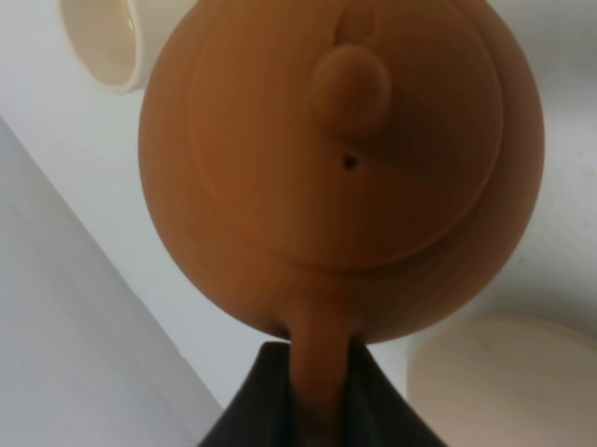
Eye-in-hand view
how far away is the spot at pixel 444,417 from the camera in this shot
26.2 centimeters

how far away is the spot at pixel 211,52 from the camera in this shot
9.5 centimeters

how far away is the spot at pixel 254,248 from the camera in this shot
9.2 centimeters

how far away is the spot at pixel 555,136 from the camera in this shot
18.2 centimeters

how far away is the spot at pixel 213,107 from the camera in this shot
9.3 centimeters

